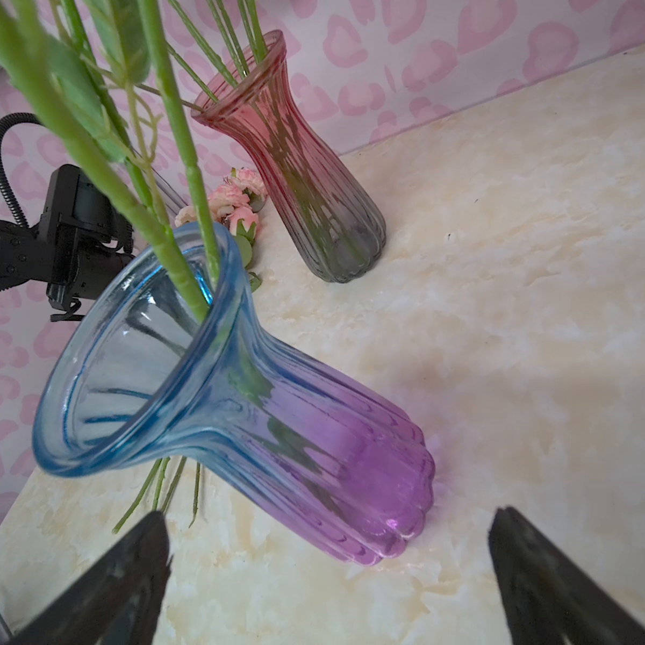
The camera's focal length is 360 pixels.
From the fingertips, the distance to the vase at (304, 442) comes to 7.4 cm.
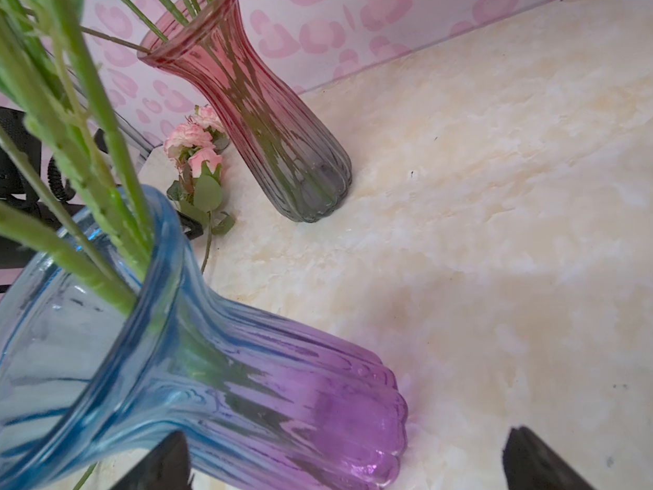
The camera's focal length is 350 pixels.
From the fingertips, the distance to the vase at (294, 157) comes to 29.7 cm.
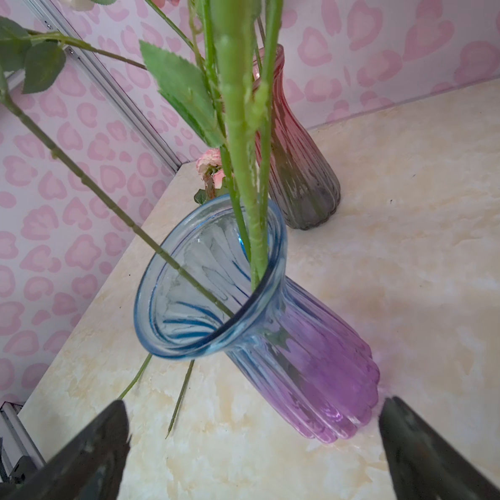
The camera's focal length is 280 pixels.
From the fingertips, the distance to the vase at (302, 356) comes to 10.0 cm.
